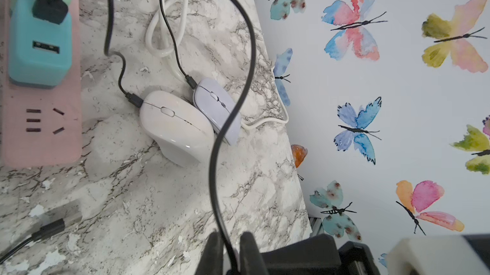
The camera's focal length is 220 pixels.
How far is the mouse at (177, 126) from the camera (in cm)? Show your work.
Actual size ≈ 6.2 cm
Edge pixels: (161, 151), (192, 105)
Size in the image = √((192 - 161)² + (151 - 105)²) = 55 px
Depth = focal length · actual size / size in the image = 220 · 6.2 / 55 = 24.8 cm
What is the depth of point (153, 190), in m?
0.24
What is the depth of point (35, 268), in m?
0.16
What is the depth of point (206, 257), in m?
0.08
